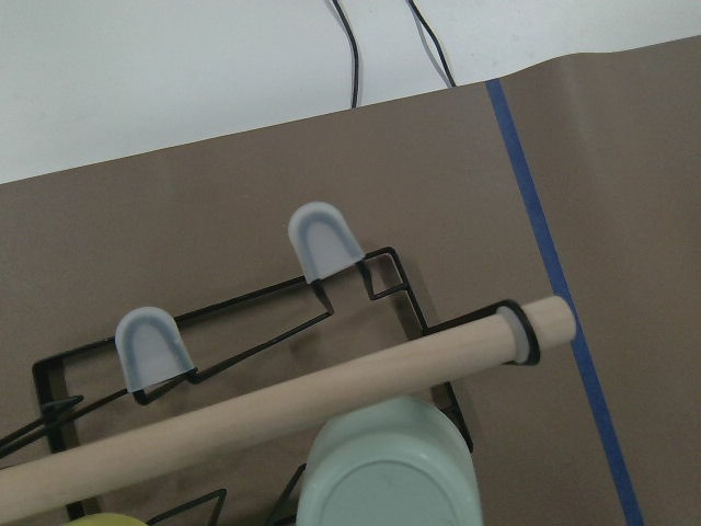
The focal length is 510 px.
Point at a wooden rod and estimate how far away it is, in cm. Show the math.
Location: (191, 438)
Opposite edges: (246, 395), (261, 442)
Apparent size = √((261 − 246)² + (442 − 395)²) = 49 px
Actual size ≈ 1.3 cm
Depth = focal length × actual size / apparent size = 510 × 1.3 / 49 = 13.5 cm
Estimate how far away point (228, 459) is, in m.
0.30
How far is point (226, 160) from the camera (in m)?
0.34
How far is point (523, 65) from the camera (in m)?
0.48
